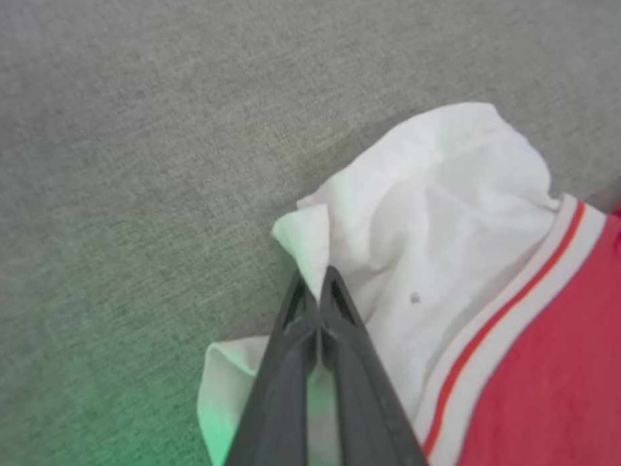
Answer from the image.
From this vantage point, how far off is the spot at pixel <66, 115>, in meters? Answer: 0.127 meters
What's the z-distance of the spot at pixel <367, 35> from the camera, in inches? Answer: 6.1 inches
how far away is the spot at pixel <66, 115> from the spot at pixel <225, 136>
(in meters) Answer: 0.061 meters
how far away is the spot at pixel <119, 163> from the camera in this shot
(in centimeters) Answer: 12.6 centimeters
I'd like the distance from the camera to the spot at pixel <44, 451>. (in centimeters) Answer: 10.5 centimeters
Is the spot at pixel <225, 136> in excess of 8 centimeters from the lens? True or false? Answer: true
